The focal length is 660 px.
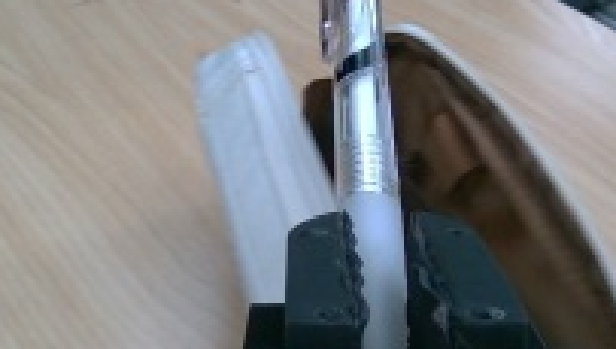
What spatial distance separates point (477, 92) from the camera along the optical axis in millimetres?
219

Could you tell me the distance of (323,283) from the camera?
0.267 ft

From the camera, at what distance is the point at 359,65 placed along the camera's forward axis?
0.420 feet

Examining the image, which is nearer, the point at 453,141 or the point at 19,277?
the point at 453,141

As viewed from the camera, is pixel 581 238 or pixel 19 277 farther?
pixel 19 277

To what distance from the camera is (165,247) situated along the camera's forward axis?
300 mm

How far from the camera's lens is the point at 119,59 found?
40.4cm

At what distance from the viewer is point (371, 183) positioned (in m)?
0.103

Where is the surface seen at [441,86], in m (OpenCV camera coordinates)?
(0.048, -0.031, 0.238)

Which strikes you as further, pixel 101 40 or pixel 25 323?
pixel 101 40

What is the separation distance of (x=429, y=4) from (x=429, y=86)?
24.2 cm

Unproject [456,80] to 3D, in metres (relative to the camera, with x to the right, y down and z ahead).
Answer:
(0.052, -0.032, 0.231)

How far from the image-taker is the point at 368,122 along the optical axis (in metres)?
0.115

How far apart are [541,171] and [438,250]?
115 mm

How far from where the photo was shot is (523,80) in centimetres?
40.8

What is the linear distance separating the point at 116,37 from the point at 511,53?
24.9 cm

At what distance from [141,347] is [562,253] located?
0.167 m

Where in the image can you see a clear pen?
(359, 95)
